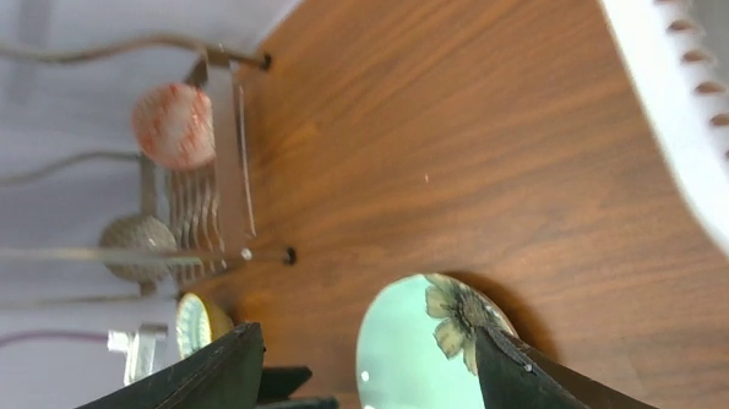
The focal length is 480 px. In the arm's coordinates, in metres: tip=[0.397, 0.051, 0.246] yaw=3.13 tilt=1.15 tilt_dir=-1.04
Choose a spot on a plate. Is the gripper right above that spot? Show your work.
Plate: pixel (417, 382)
Spot straight below the gripper: (646, 303)
Gap right in the image ≈ -0.192 m
Gap up in the image ≈ -0.079 m
Image right, in the arm's axes = (cos(yaw), sin(yaw)) = (cos(3.13), sin(3.13)) = (-1.000, 0.012)
Image up, in the arm's axes = (-sin(yaw), cos(yaw)) = (-0.012, -1.000)
Move = gap right × image right + gap up × image up = -0.192 × (-1.000, 0.012) + (-0.079) × (-0.012, -1.000) = (0.193, 0.077) m
New position = tip + move = (0.397, 0.051) + (0.193, 0.077) = (0.590, 0.128) m
Length of the move = √(0.193² + 0.077²) = 0.208 m
Lined up (within 0.02 m)? 0.208 ≥ 0.02, so no
